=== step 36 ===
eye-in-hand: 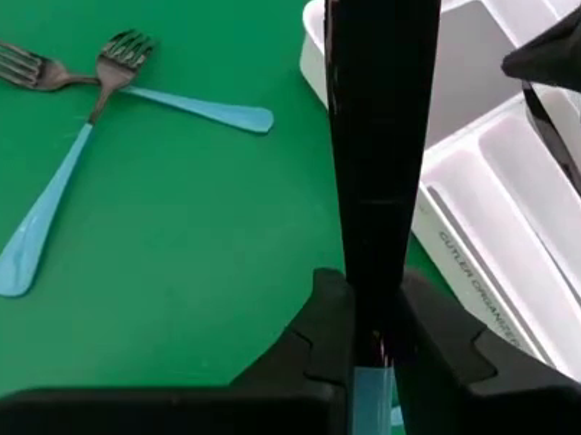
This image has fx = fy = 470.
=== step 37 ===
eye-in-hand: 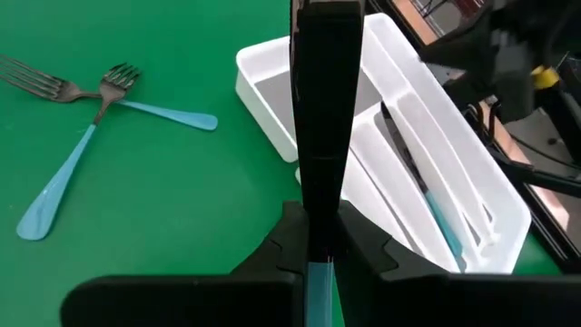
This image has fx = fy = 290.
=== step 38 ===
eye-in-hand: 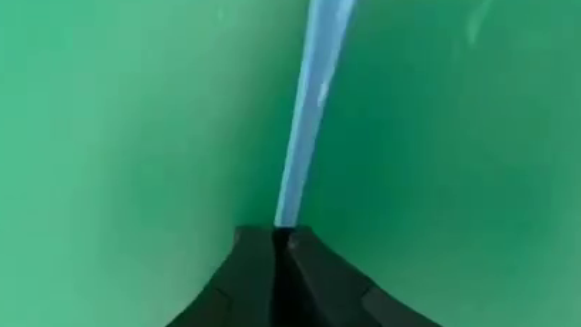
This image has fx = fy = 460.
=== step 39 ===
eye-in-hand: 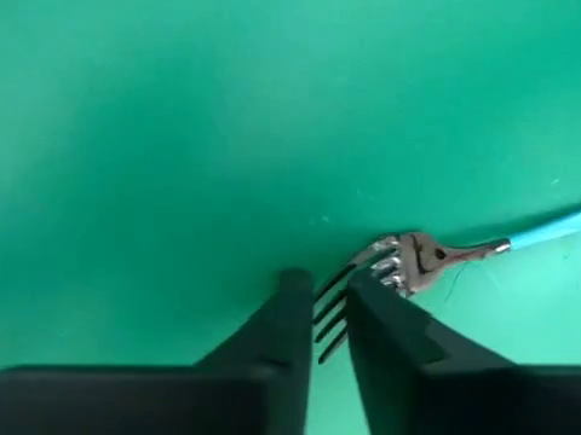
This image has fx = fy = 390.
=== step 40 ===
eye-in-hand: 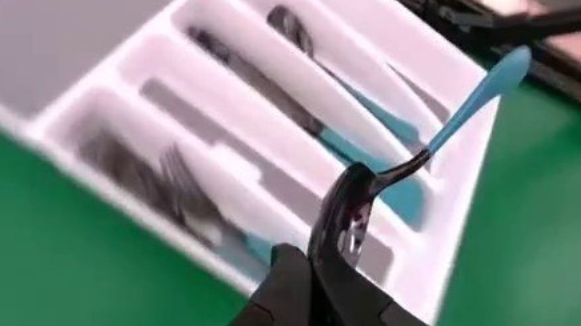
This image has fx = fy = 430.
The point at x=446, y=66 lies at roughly 16.8 inches from the camera.
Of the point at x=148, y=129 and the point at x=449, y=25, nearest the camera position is the point at x=148, y=129.
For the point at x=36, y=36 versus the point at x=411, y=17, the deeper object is the point at x=411, y=17.
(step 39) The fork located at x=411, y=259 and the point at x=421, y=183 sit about 0.9 inches from each other.
